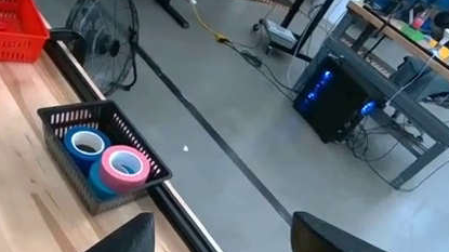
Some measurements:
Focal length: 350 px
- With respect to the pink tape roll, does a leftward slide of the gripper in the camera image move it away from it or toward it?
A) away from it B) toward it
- B
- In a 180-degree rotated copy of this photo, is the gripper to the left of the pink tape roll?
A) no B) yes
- B
